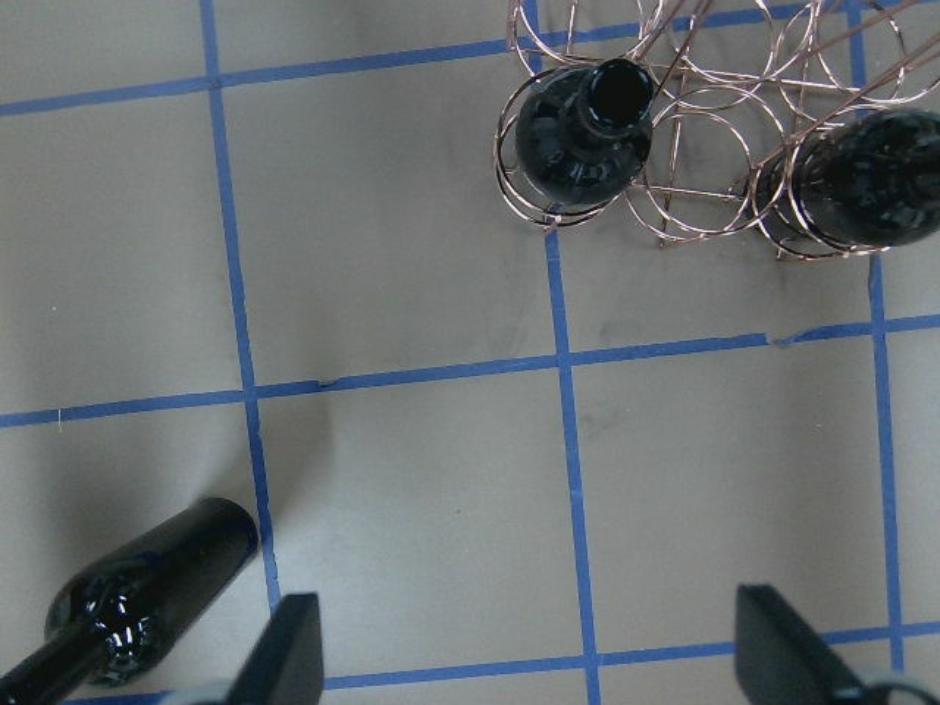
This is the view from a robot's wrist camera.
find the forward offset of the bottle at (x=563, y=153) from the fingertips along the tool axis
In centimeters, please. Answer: Roughly 18.7 centimeters ahead of the tips.
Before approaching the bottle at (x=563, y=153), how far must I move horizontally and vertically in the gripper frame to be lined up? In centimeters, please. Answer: It's 3.2 centimeters right and 14.0 centimeters up in the gripper's frame.
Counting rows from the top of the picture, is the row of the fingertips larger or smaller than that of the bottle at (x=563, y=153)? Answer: The row number is larger for the fingertips.
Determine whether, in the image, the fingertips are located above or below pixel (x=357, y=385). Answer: The fingertips appear below pixel (x=357, y=385) in the image.
